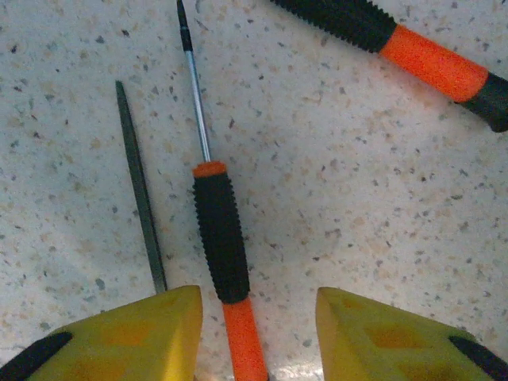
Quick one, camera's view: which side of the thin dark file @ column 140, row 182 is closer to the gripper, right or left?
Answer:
right
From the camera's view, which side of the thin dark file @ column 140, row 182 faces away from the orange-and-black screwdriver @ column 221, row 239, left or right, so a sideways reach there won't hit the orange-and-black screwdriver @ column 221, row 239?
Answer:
left
